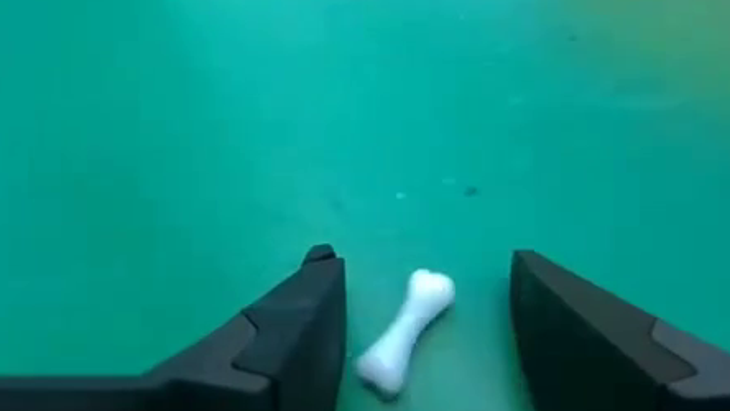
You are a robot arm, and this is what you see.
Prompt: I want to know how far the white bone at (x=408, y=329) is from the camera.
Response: It's about 10 cm away.

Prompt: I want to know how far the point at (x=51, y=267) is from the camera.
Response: It's about 12 cm away.

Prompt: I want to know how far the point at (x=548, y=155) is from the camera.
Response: It's about 12 cm away.

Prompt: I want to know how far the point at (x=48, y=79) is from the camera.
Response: It's about 16 cm away.

